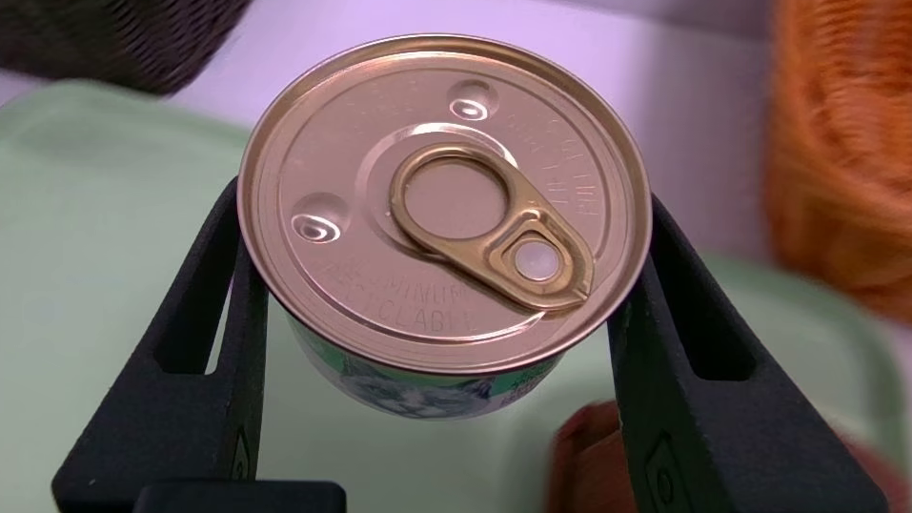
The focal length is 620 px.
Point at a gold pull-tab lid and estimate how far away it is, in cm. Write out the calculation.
Pixel: (528, 257)
Edges: (402, 163), (591, 285)
Apparent size = sqrt((591 - 402)**2 + (285 - 163)**2) = 225 px
Physical size ~ 3.6 cm
Depth = focal length * physical size / apparent size = 620 * 3.6 / 225 = 9.9 cm
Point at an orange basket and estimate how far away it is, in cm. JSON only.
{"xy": [871, 189], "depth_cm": 16.0}
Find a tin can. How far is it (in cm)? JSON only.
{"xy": [448, 219], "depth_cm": 10.1}
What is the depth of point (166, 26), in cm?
27.4
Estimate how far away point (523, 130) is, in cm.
10.9
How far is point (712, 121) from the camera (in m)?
0.297
